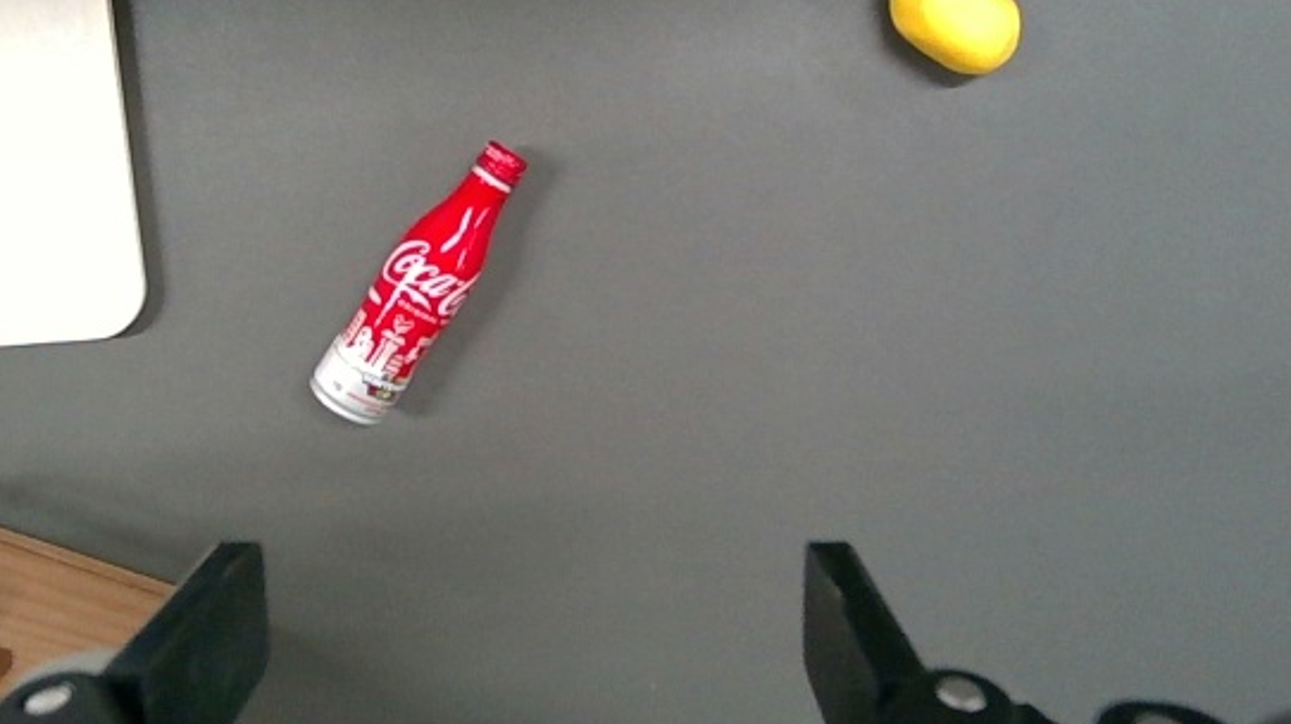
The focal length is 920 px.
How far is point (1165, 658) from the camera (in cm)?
60.5
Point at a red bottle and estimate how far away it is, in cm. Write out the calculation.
Position in the image: (422, 286)
Opposite edges: (335, 414), (511, 151)
Apparent size = √((511 - 335)² + (414 - 151)²) = 316 px
Actual size ≈ 19.1 cm
Distance from the camera = focal length · actual size / apparent size = 920 · 19.1 / 316 = 55.6 cm
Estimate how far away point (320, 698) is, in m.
0.62
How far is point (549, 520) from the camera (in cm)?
60.4
